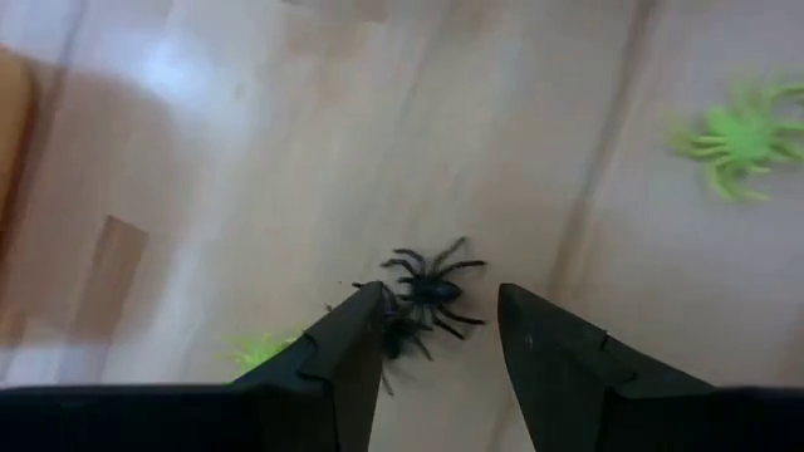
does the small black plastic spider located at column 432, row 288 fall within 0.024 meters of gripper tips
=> yes
